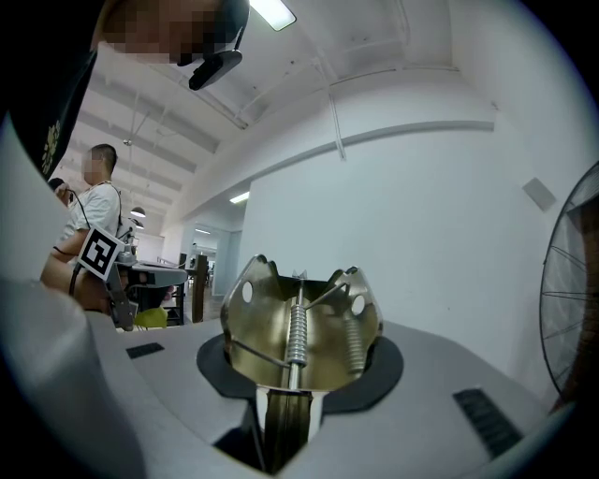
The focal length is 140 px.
shallower of pixel [318, 236] and pixel [400, 208] = Pixel [400, 208]
more remote of pixel [327, 155] and pixel [228, 195] = Pixel [228, 195]
farther from viewpoint pixel [217, 148] vs pixel [279, 195] = Pixel [217, 148]
pixel [248, 123] depth estimate = 181.6 cm
dist pixel [279, 195] to pixel [248, 123] = 173.5 cm
pixel [228, 195] → pixel [318, 236] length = 162.1 cm
